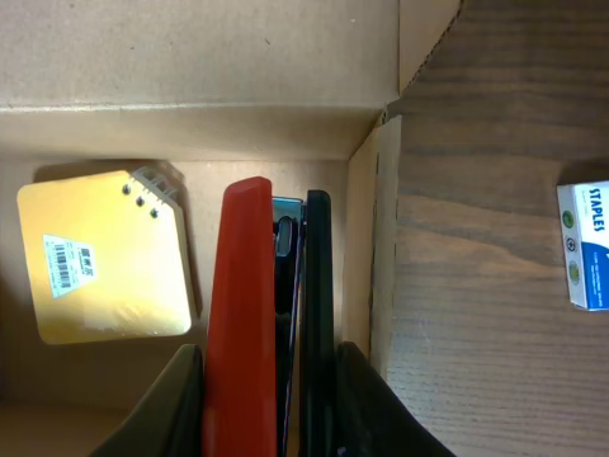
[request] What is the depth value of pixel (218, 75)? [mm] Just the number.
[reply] 94
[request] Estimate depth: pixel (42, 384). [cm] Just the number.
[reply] 20.3
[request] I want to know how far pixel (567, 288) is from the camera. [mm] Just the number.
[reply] 192
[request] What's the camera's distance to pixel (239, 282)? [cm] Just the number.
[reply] 8.1
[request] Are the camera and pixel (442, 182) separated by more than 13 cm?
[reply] yes
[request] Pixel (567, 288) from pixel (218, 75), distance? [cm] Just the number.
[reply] 17.8
